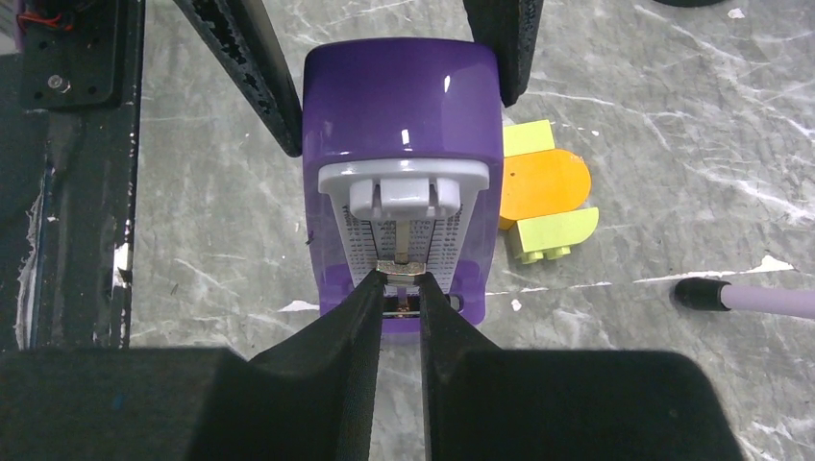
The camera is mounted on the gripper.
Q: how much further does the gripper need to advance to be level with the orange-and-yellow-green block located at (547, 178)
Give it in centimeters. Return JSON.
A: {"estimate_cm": 9.9}
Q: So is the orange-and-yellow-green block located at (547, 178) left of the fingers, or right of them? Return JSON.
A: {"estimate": "right"}
